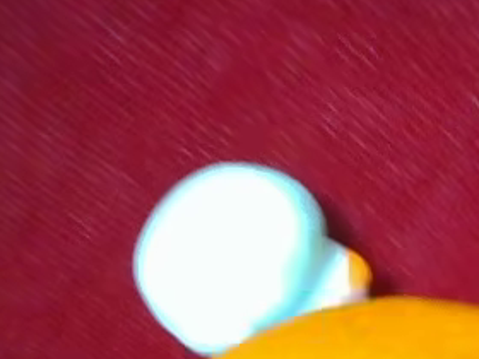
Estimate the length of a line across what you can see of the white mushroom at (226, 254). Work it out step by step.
Real span ≈ 4.8 cm
Edges: (137, 289), (324, 217)
Span in pixels = √((324 − 137)² + (289 − 217)²) = 200 px
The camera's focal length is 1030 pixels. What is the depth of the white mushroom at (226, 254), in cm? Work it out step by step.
Distance from the camera = focal length × real span / span in pixels = 1030 × 4.8 / 200 = 24.7 cm
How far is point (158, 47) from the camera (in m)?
0.25
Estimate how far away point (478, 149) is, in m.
0.24
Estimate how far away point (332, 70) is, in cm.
24.5
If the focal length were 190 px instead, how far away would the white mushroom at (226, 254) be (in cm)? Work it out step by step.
Distance from the camera = focal length × real span / span in pixels = 190 × 4.8 / 200 = 4.6 cm
